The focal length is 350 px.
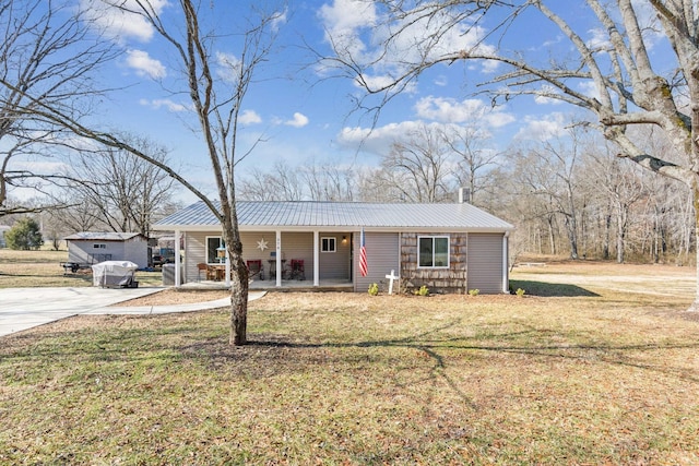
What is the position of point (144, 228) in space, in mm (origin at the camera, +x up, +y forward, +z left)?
(325, 25938, 15239)

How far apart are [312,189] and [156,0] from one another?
103 ft

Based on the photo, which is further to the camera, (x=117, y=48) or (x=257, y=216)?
(x=257, y=216)

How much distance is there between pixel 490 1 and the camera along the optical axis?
6.80 m

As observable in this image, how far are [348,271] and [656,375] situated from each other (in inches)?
409

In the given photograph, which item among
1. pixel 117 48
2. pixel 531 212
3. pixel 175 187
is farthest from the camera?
pixel 531 212

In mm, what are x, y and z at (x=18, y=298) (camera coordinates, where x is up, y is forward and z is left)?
(-1889, 10047, 9554)

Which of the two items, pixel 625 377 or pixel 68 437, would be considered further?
pixel 625 377

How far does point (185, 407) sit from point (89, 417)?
33.5 inches

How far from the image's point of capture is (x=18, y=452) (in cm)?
280

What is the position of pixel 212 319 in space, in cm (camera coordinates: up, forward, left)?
(-190, 767, 302)

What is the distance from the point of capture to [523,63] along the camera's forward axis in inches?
294

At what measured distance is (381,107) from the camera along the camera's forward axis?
7359mm

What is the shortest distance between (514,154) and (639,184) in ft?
32.9

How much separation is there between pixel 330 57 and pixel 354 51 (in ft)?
1.72

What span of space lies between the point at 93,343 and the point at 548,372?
6.98 metres

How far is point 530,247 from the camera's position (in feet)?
127

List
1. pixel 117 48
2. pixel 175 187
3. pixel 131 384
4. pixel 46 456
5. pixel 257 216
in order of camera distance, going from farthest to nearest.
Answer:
pixel 175 187 > pixel 257 216 > pixel 117 48 > pixel 131 384 > pixel 46 456

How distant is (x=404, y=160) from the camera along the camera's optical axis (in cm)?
3080

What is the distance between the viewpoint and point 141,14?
14.7 ft

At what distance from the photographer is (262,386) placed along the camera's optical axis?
4.09 metres

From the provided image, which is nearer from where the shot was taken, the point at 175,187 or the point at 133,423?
the point at 133,423

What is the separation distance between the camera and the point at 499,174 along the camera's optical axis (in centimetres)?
3228
